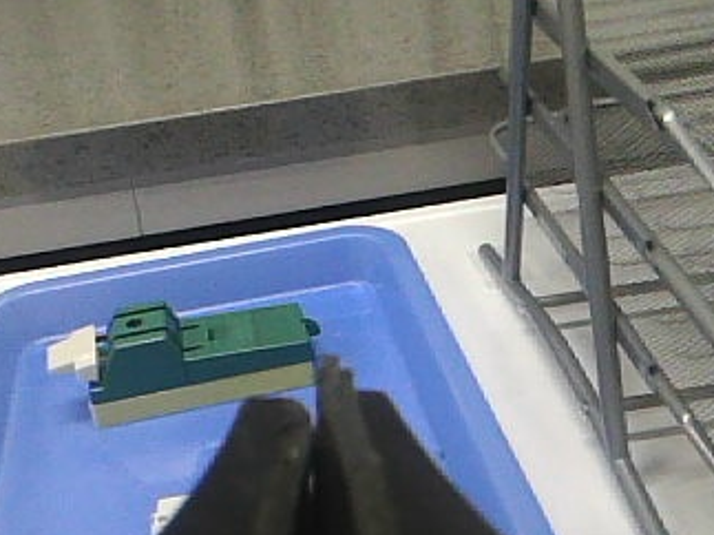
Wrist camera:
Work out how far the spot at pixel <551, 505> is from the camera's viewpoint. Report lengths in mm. Approximately 497 mm
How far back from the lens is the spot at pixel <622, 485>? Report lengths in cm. Approximately 48.3 cm
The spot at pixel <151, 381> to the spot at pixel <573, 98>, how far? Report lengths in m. Approximately 0.261 m
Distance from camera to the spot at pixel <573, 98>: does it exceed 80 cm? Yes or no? No
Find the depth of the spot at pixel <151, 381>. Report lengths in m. Approximately 0.563 m
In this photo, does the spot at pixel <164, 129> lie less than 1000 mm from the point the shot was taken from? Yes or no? Yes
